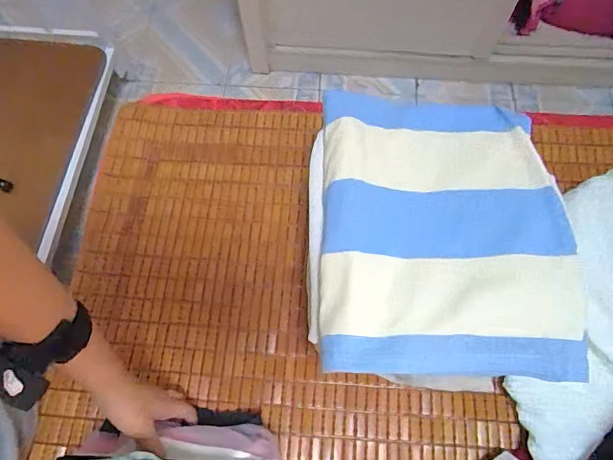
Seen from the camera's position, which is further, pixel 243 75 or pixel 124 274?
pixel 243 75

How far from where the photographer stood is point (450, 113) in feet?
1.674

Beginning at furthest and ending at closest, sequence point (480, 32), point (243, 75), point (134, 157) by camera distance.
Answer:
point (243, 75) > point (480, 32) > point (134, 157)

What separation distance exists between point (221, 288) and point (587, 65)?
1.389m

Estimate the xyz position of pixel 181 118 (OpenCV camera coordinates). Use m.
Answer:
(-0.211, -0.188, 0.731)

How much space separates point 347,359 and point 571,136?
1.912ft

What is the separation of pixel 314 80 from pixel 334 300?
45.31 inches

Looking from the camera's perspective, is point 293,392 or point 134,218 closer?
point 293,392

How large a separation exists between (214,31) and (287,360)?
4.108 ft

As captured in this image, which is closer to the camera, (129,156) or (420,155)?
(420,155)

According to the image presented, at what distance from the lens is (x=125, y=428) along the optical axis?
0.454 m

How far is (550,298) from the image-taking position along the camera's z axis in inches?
15.98

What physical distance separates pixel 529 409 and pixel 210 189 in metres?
0.536

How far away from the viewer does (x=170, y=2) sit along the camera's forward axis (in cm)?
153.8

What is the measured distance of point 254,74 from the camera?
1425 mm

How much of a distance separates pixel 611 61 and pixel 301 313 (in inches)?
54.36

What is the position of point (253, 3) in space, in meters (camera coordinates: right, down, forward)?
(-0.154, -0.662, 1.263)

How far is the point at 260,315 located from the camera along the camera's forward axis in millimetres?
627

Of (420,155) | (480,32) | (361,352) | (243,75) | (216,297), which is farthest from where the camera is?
(243,75)

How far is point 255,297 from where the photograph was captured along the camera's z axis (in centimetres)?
63.8

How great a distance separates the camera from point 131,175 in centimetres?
70.4

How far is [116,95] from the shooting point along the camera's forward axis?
4.639 feet

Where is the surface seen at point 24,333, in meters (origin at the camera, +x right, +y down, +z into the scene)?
(-0.253, 0.093, 0.388)
